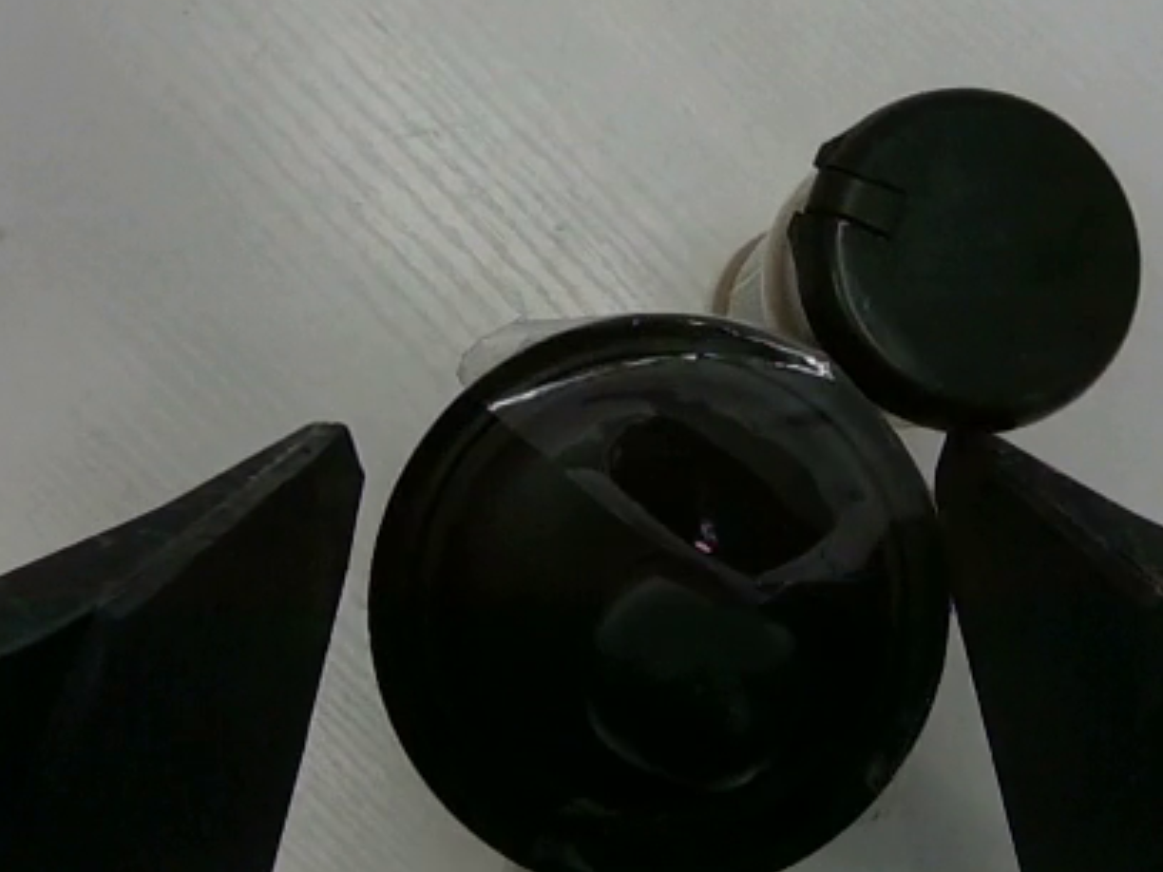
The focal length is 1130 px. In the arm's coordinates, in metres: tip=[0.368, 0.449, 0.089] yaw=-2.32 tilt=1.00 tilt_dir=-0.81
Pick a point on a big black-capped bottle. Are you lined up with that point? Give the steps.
Big black-capped bottle: pixel (657, 639)
Going straight down, the gripper lands at: (640, 449)
Error right in the image ≈ 0.000 m
Error up in the image ≈ -0.019 m
Image right, in the arm's axes = (cos(yaw), sin(yaw)) = (cos(-2.32), sin(-2.32)) = (-0.681, -0.732)
Image up, in the arm's axes = (-sin(yaw), cos(yaw)) = (0.732, -0.681)
Move = error right × image right + error up × image up = 0.000 × (-0.681, -0.732) + (-0.019) × (0.732, -0.681) = (-0.014, 0.013) m
New position = tip + move = (0.368, 0.449) + (-0.014, 0.013) = (0.354, 0.462) m
Distance to move = √((-0.014)² + 0.013²) = 0.019 m
Lined up (within 0.02 m)? 0.019 < 0.02, so yes
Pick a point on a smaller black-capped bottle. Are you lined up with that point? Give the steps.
Smaller black-capped bottle: pixel (970, 255)
Going straight down, the gripper lands at: (640, 449)
Error right in the image ≈ 0.036 m
Error up in the image ≈ 0.021 m
Image right, in the arm's axes = (cos(yaw), sin(yaw)) = (cos(-2.32), sin(-2.32)) = (-0.681, -0.732)
Image up, in the arm's axes = (-sin(yaw), cos(yaw)) = (0.732, -0.681)
Move = error right × image right + error up × image up = 0.036 × (-0.681, -0.732) + 0.021 × (0.732, -0.681) = (-0.009, -0.041) m
New position = tip + move = (0.368, 0.449) + (-0.009, -0.041) = (0.359, 0.408) m
Distance to move = √((-0.009)² + (-0.041)²) = 0.042 m
Lined up (within 0.02 m)? 0.042 ≥ 0.02, so no
